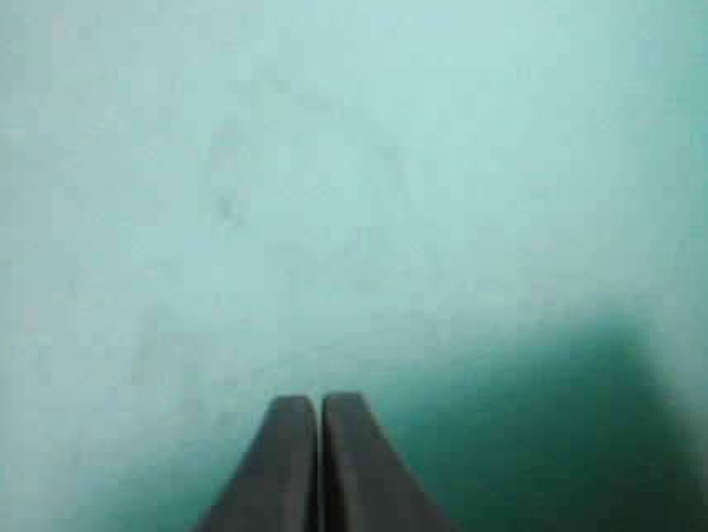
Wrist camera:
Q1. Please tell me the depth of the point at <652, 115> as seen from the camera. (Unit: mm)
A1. 498 mm

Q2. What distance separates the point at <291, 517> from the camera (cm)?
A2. 8.4 cm

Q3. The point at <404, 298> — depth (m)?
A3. 0.378 m

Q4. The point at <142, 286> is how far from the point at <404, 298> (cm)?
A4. 12.5 cm

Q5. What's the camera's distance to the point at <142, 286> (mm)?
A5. 309 mm

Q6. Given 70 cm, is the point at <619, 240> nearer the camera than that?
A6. yes

